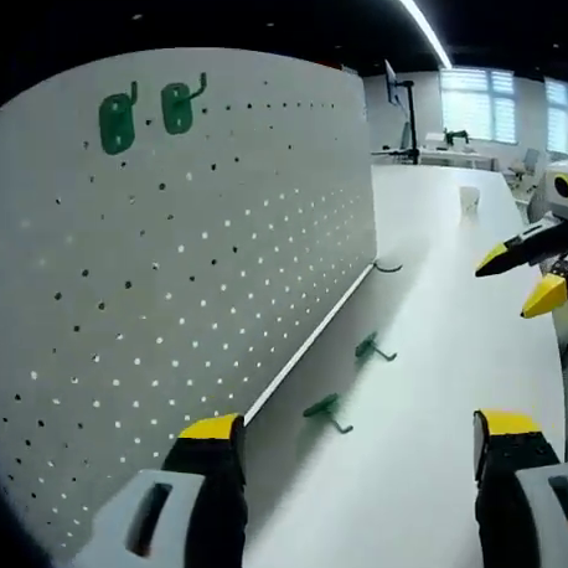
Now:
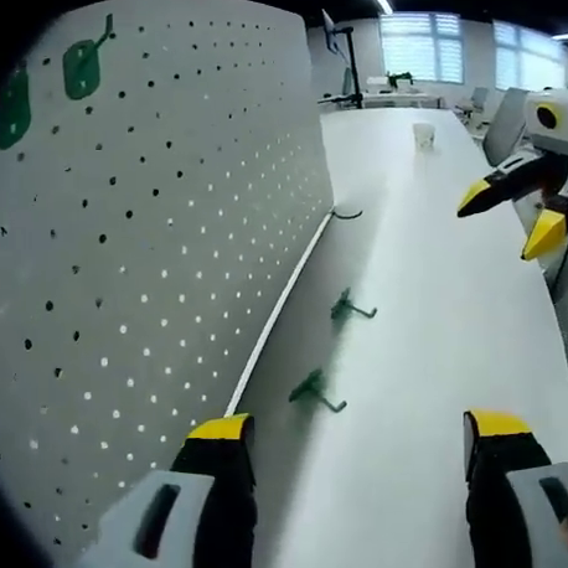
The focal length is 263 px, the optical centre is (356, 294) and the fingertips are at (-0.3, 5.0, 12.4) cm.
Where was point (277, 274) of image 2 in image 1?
[315, 310]
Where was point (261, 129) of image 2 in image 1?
[319, 181]
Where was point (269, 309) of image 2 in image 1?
[301, 340]
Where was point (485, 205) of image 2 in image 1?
[503, 267]
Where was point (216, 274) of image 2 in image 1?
[264, 299]
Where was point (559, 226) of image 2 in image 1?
[560, 288]
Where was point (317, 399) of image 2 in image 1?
[328, 419]
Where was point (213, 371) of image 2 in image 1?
[230, 393]
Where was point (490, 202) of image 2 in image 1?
[508, 265]
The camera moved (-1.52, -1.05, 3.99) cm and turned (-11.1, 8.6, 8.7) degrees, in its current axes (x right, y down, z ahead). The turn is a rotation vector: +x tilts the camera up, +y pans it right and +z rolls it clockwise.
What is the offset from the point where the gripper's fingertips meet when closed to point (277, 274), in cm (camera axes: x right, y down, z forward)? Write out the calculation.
Match in image 1: (315, 310)
Lens distortion: small
Without the rotation = (315, 310) rotated by (11.1, -8.6, -8.7) degrees = (272, 268)
Shift in y = 268 − 274 = -6 px, too small to triangulate
Depth by eye ≈ 31.0 cm
Right of the camera ≈ -9.7 cm
Down from the camera ≈ -2.4 cm
From the fingertips = (right, down, depth) − fingertips = (-9.7, -2.4, 31.0) − (-0.3, 5.0, 12.4) = (-9.4, -7.4, 18.6) cm
Would the fingertips close on that exact spot? no
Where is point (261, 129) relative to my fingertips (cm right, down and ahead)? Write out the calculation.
Match in image 1: (319, 181)
Lens distortion: too large to triangulate
Depth by eye ≈ 22.6 cm
Right of the camera ≈ -10.2 cm
Down from the camera ≈ -17.5 cm
From the fingertips = (right, down, depth) − fingertips = (-10.2, -17.5, 22.6) − (-0.3, 5.0, 12.4) = (-9.9, -22.5, 10.2) cm
Would the fingertips close on that exact spot? no
